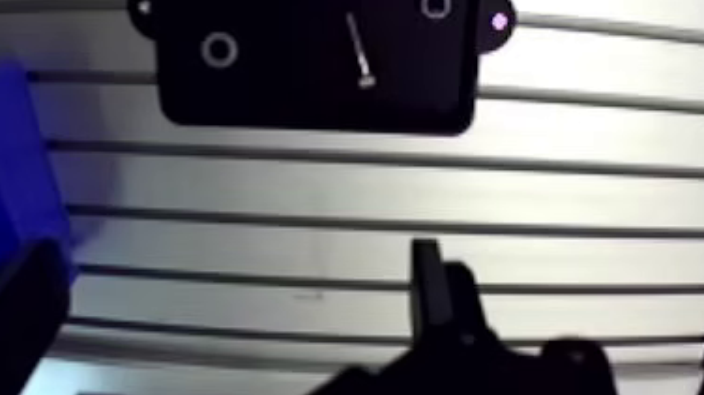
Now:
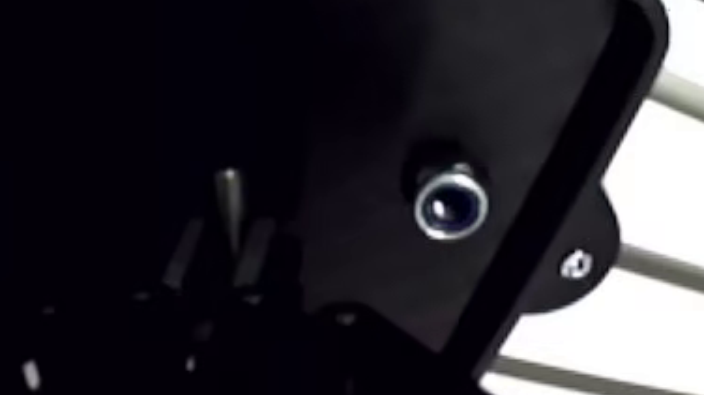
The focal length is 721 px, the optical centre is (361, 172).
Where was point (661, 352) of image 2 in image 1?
[569, 67]
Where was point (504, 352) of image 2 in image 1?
[483, 81]
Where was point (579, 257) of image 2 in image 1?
[499, 17]
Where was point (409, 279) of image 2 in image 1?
[433, 48]
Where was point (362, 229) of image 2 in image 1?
[407, 29]
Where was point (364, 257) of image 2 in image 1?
[412, 42]
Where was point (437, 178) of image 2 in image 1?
out of view
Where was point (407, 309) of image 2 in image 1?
[438, 64]
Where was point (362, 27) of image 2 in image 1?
out of view
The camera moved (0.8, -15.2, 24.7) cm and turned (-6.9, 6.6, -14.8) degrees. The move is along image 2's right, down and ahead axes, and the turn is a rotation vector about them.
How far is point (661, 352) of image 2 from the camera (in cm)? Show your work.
Match in image 1: (569, 67)
Lens distortion: too large to triangulate
Depth by eye ≈ 21.3 cm
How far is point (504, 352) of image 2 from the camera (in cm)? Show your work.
Match in image 1: (483, 81)
Lens distortion: too large to triangulate
Depth by eye ≈ 21.1 cm
